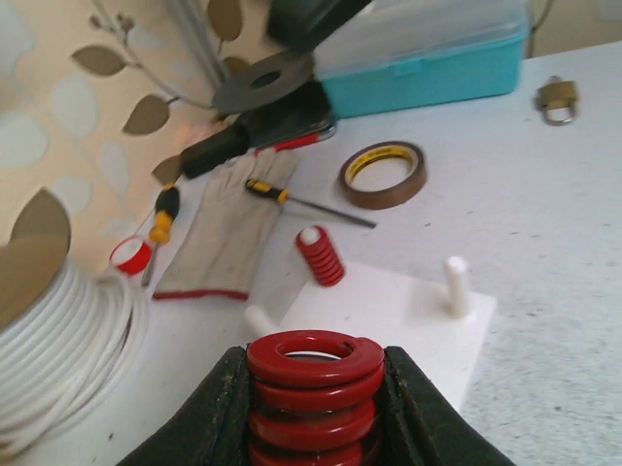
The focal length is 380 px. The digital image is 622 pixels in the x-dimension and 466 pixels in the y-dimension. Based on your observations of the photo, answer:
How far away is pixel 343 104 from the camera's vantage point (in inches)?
21.25

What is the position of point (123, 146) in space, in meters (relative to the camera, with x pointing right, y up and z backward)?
(-0.300, 0.142, -0.584)

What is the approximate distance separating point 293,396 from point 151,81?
682 mm

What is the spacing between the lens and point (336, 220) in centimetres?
42.3

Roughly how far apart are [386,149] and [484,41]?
0.162m

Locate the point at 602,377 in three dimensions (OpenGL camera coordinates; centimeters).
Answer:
(17.8, -8.7, -23.3)

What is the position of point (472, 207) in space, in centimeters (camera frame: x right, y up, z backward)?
(15.1, 2.9, -36.6)

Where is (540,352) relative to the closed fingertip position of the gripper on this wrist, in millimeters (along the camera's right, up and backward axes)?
(152, -45, -160)

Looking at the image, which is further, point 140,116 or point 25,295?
point 140,116

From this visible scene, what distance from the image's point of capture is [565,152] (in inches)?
14.56

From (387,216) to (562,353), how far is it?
0.201 meters

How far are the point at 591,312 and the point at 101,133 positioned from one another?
621 millimetres

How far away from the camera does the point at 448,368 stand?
0.891 feet

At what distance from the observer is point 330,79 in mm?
513

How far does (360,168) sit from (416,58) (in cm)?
14.9

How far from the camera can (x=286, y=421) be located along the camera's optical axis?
76 mm

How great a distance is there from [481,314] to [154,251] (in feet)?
1.287

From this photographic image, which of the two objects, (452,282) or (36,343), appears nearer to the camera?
(452,282)

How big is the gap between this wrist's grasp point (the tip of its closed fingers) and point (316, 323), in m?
0.231

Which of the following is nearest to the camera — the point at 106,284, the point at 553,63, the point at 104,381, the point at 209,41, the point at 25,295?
the point at 25,295

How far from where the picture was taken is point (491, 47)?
0.426 meters

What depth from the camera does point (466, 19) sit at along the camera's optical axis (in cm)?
42.0

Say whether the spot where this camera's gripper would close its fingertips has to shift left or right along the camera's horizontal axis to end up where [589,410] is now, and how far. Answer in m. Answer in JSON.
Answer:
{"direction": "right", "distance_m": 0.163}

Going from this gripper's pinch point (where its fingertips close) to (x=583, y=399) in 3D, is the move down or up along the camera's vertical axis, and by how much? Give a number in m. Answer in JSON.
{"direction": "down", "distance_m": 0.066}

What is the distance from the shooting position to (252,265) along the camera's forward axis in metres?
0.403

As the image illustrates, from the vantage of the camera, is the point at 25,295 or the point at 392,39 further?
the point at 392,39

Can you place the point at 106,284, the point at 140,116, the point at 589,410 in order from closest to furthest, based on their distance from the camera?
the point at 589,410, the point at 106,284, the point at 140,116
